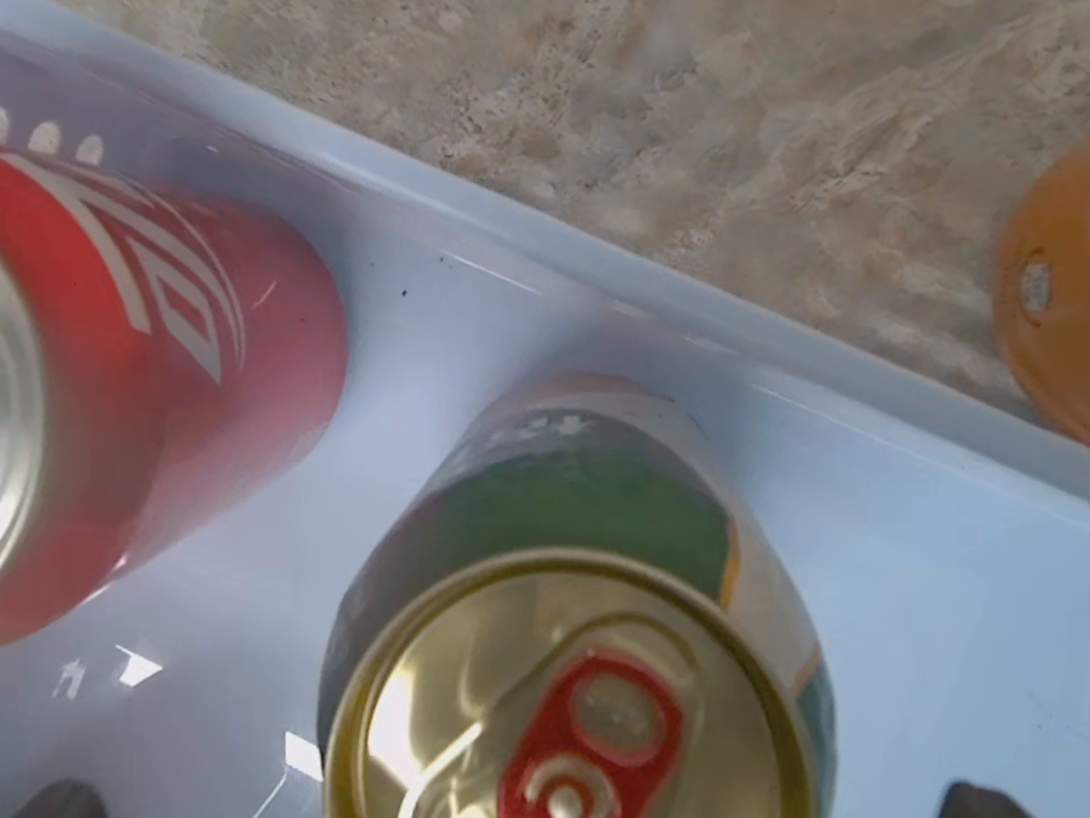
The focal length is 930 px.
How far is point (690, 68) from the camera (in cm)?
21.4
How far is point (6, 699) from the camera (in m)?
0.232
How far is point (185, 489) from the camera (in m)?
0.141
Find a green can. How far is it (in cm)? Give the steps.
Location: (572, 676)
Edge pixels: (320, 744), (831, 697)
Size in pixels = √((831 - 320)² + (744 - 697)²) = 513 px
True size ≈ 5.9 cm
Distance = focal length · true size / size in pixels = 930 · 5.9 / 513 = 10.7 cm
